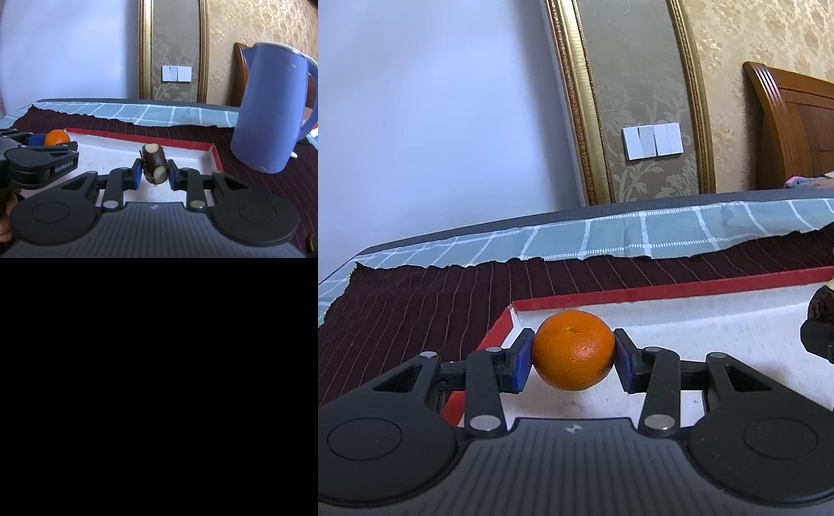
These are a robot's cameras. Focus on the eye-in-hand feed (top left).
**Question:** Need depth of the tray at pixel <216, 156> from the camera. Roughly is fine.
**Answer:** Around 0.22 m

**Question:** Say the depth of the blue electric kettle at pixel <272, 111>. Roughly is fine.
**Answer:** Around 0.19 m

**Question:** is the spot at pixel <179, 119> behind the spot at pixel <142, 168> depth-wise
Yes or no?
**Answer:** Yes

**Question:** Work out how far the spot at pixel <168, 107> is from the camera's viewpoint. Roughly is fine.
**Answer:** Around 0.51 m

**Question:** Tell me which of the spot at pixel <224, 28> and the spot at pixel <267, 115> is more distant from the lens.
**Answer:** The spot at pixel <224, 28>

**Question:** Estimate the camera's range to the spot at pixel <137, 162>. Roughly is fine.
**Answer:** Around 0.12 m

